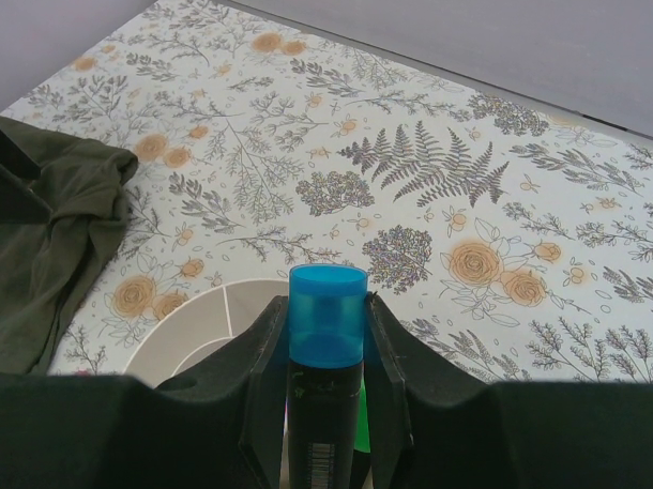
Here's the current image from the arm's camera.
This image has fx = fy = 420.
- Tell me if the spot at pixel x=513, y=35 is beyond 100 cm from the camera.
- Nope
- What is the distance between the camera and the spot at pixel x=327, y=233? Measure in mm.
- About 367 mm
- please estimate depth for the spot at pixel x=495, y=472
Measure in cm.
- About 3.5 cm
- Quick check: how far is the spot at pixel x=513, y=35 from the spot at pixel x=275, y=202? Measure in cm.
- About 28.2 cm
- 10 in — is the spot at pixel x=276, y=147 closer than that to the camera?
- Nope
